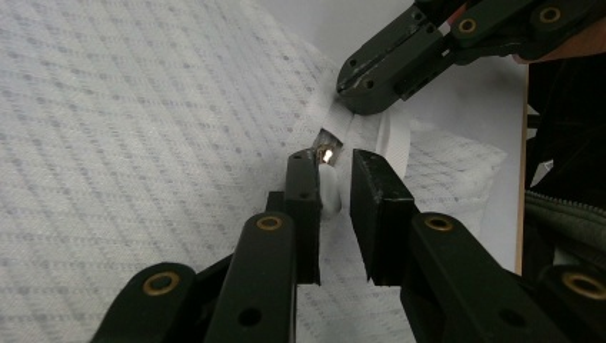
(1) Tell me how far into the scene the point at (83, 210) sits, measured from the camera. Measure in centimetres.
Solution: 8.5 cm.
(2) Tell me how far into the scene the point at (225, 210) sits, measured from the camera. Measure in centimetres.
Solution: 10.0 cm.
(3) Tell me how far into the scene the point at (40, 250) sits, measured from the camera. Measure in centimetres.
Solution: 7.9 cm.
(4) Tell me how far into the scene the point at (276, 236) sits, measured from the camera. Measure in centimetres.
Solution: 6.3 cm.
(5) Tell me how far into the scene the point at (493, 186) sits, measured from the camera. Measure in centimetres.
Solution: 15.5 cm.
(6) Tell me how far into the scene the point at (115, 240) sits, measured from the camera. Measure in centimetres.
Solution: 8.6 cm.
